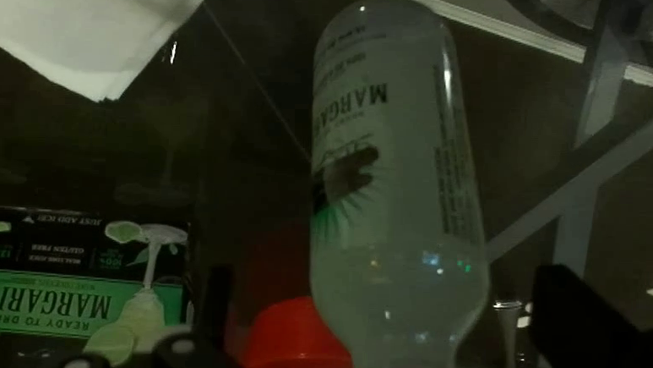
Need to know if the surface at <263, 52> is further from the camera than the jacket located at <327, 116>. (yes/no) Not visible
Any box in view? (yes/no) Yes
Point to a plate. Not in view
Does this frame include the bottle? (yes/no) Yes
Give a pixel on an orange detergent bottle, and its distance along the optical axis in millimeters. Orange detergent bottle not visible
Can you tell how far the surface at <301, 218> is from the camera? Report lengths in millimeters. 338
